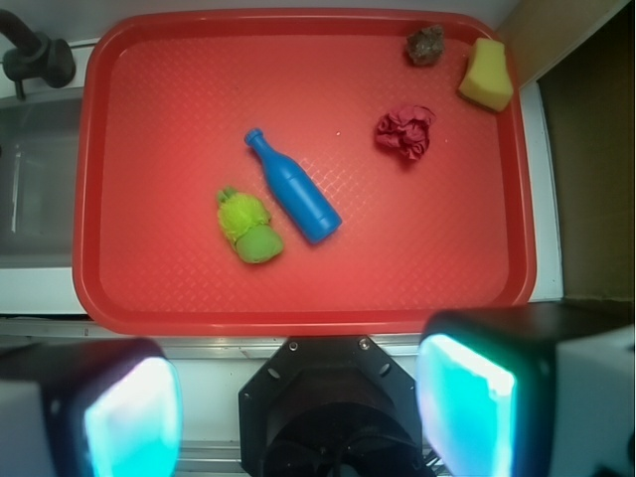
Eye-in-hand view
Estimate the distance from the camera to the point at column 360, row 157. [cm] 29.5
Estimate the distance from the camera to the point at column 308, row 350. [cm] 26.0
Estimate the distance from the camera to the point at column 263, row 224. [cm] 27.3
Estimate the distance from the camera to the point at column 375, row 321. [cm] 27.3
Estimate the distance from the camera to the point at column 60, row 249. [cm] 29.3
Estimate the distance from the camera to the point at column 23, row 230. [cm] 29.5
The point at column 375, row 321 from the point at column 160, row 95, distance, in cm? 28.1
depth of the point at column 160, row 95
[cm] 29.8
